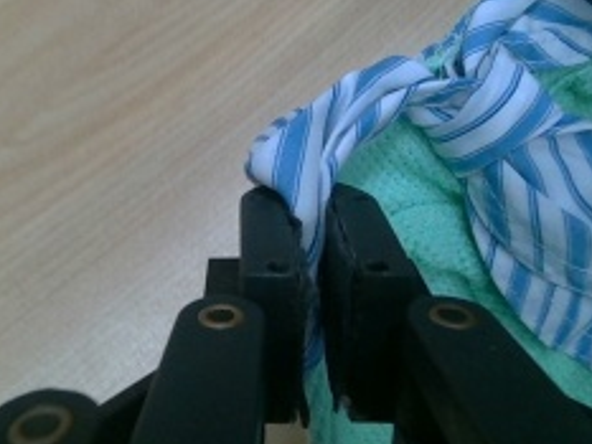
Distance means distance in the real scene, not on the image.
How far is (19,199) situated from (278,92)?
0.282 feet

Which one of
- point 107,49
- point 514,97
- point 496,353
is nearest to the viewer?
point 496,353

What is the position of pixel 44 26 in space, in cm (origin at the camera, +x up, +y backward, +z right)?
(6.5, -17.4, -8.4)

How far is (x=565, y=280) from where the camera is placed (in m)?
0.124

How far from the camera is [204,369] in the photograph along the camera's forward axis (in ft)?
0.200

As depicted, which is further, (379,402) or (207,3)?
(207,3)

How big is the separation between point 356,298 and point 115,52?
0.445ft

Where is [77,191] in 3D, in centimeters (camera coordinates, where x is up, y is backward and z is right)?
(0.9, -16.1, -6.6)

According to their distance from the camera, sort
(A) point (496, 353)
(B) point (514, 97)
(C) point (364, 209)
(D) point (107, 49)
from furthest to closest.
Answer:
(D) point (107, 49), (B) point (514, 97), (C) point (364, 209), (A) point (496, 353)

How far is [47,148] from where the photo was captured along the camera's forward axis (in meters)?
0.163

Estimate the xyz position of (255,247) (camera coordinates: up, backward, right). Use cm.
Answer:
(-0.4, -8.1, -0.6)

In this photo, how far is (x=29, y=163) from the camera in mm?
162

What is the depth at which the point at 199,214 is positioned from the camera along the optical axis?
0.531 ft

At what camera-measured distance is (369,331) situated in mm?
76

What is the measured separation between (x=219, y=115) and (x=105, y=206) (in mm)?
45

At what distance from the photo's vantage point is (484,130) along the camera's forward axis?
0.404ft

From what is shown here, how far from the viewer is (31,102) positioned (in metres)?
0.167

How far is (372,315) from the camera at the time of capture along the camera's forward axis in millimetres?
76

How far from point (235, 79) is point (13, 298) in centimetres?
9.4

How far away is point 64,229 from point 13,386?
45 millimetres

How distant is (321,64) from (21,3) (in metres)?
0.104

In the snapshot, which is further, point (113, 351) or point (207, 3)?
point (207, 3)

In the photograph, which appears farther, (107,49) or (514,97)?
(107,49)
